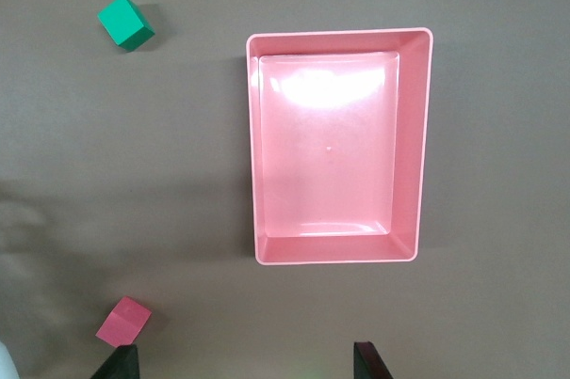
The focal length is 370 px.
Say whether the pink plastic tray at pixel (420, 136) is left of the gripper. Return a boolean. false
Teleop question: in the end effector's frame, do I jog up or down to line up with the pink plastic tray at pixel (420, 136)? Go up.
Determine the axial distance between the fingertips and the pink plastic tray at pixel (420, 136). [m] About 0.362 m, forward only.
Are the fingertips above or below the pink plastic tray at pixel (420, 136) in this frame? In the frame, the fingertips are below the pink plastic tray at pixel (420, 136).
